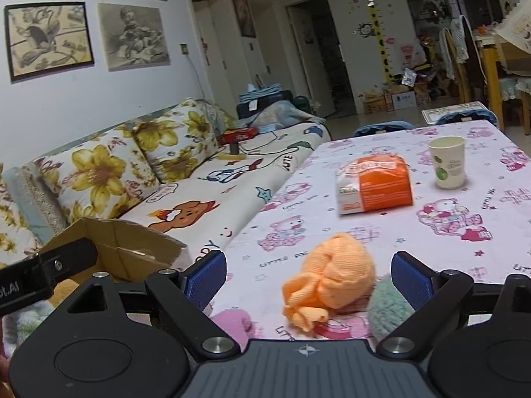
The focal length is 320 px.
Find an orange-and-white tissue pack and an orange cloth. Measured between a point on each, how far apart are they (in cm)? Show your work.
Orange-and-white tissue pack: pixel (376, 181), depth ≈ 45.4 cm
Orange cloth: pixel (310, 293), depth ≈ 26.6 cm
Gap in the image plane ≈ 14.2 cm
Depth gap = 45.4 − 26.6 = 18.8 cm
Total distance = √(gap in the image plane² + depth gap²) = √(14.2² + 18.8²) = 23.6 cm
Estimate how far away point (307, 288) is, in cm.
26.6
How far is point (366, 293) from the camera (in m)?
0.284
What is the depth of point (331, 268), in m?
0.272
